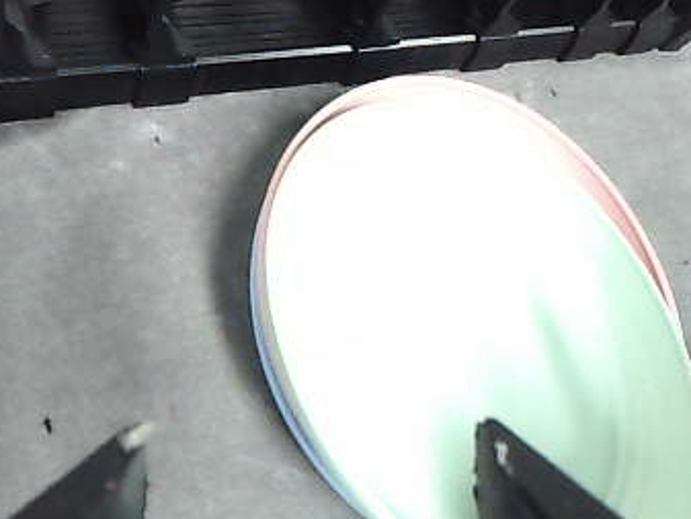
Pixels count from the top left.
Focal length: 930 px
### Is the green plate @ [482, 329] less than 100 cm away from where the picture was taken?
Yes.

